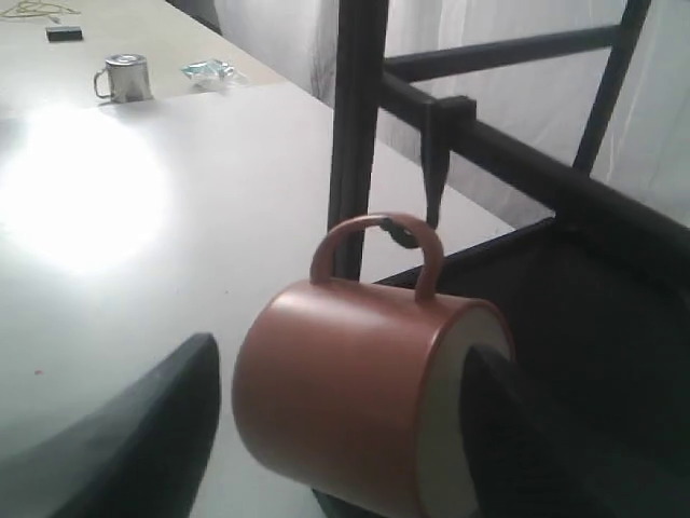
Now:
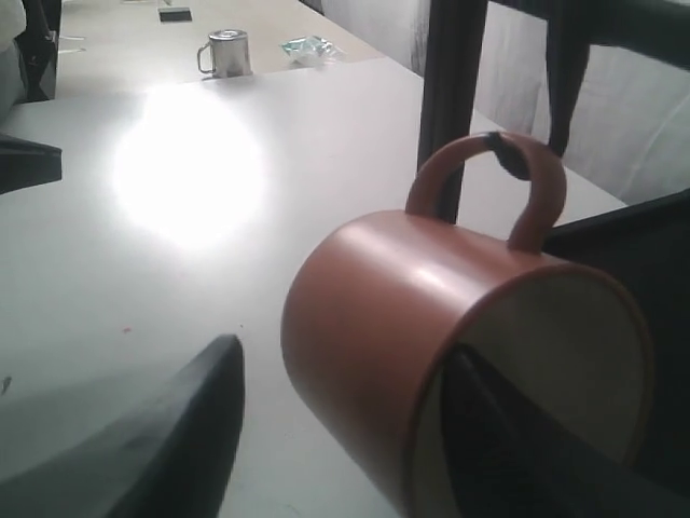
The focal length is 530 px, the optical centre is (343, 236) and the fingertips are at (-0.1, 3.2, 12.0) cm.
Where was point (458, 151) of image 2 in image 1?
[356, 225]
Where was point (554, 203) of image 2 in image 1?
[438, 262]
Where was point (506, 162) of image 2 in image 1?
[398, 238]
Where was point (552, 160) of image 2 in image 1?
[432, 233]
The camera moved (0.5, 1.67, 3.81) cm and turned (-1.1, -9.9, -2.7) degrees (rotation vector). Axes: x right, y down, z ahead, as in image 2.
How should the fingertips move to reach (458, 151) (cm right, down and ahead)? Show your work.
In image 1: (356, 225)
Lens distortion: small
With the camera's turn undone = (356, 225) rotated by (1.1, 9.9, 2.7) degrees = (450, 217)
Disparity in y = 217 - 151 = 66 px
Pixels from centre = 217 - 236 = -19 px
Depth = (focal length × move down - pixels from centre × move ahead) / disparity = (530 × 1.67 - (-19) × 3.81) / 66 = (885.1 - (-72.39)) / 66 = 957.49 / 66 = 14.5 cm
Right of the camera = (x - centre x) × depth / focal length = (458 - 343) × 14.5 / 530 = 3.1 cm
Down from the camera = (y - centre y) × depth / focal length = (151 - 236) × 14.5 / 530 = -2.3 cm
From the fingertips = (right, down, depth) - fingertips = (3.1, -2.3, 14.5) - (-0.1, 3.2, 12.0) = (3.2, -5.5, 2.5) cm
Between the fingers? no
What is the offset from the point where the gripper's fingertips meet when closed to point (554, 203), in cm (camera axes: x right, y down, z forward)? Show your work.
In image 1: (438, 262)
Lens distortion: small
With the camera's turn undone = (438, 262) rotated by (1.1, 9.9, 2.7) degrees = (535, 260)
Disparity in y = 260 - 203 = 57 px
Pixels from centre = 260 - 236 = 24 px
Depth = (focal length × move down - pixels from centre × move ahead) / disparity = (530 × 1.67 - 24 × 3.81) / 57 = (885.1 - 91.44) / 57 = 793.66 / 57 = 13.9 cm
Right of the camera = (x - centre x) × depth / focal length = (554 - 343) × 13.9 / 530 = 5.5 cm
Down from the camera = (y - centre y) × depth / focal length = (203 - 236) × 13.9 / 530 = -0.9 cm
From the fingertips = (right, down, depth) - fingertips = (5.5, -0.9, 13.9) - (-0.1, 3.2, 12.0) = (5.6, -4.1, 1.9) cm
Between the fingers? no
